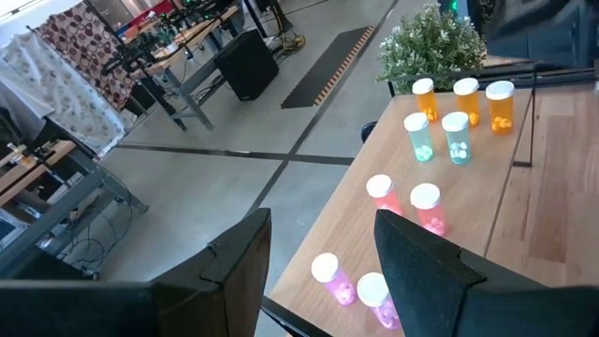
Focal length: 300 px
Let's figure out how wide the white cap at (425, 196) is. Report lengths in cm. approximately 2.6 centimeters
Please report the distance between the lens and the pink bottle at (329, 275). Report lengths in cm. approximately 26.9 centimeters
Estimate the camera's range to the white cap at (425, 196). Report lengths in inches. approximately 11.2 inches
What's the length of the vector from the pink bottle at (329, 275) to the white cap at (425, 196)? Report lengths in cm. approximately 11.6 centimeters
